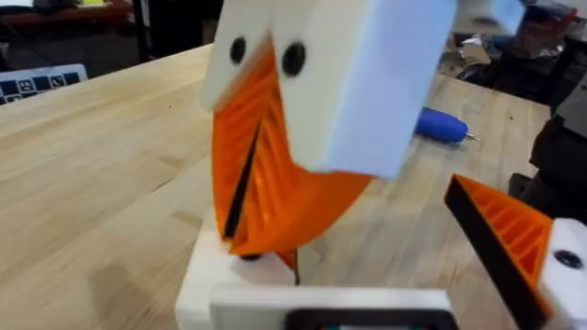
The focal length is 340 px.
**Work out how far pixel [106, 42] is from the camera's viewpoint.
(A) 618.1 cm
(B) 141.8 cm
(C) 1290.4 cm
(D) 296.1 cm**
(D)

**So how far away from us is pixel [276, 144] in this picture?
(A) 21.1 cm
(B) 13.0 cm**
(B)

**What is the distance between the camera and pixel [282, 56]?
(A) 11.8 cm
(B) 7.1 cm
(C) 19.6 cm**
(A)

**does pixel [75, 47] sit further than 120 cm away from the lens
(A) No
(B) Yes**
(B)

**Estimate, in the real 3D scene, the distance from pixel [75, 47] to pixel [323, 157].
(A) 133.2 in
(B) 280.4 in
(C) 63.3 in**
(A)

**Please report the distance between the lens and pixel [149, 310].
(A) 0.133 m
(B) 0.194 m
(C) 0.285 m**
(C)

